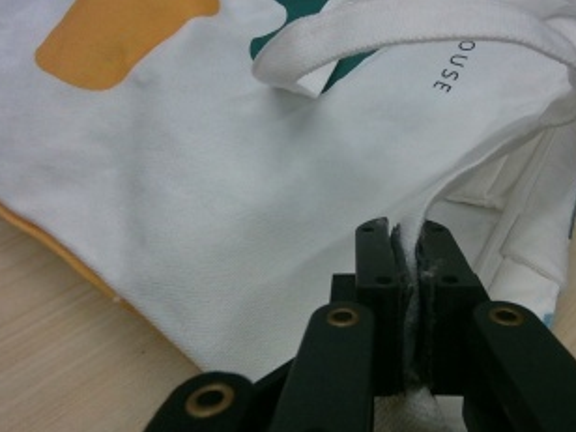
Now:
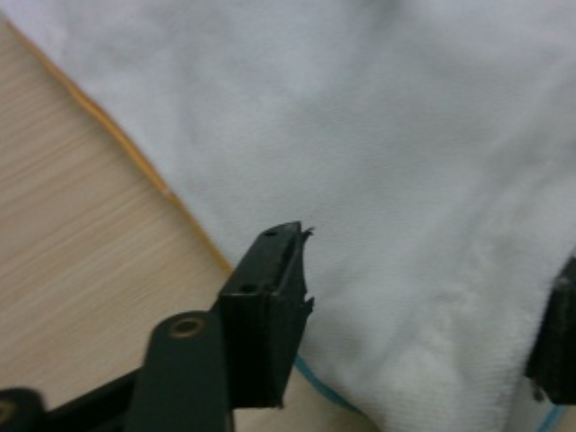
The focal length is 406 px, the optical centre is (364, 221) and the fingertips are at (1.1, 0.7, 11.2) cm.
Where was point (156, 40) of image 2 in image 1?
[102, 160]
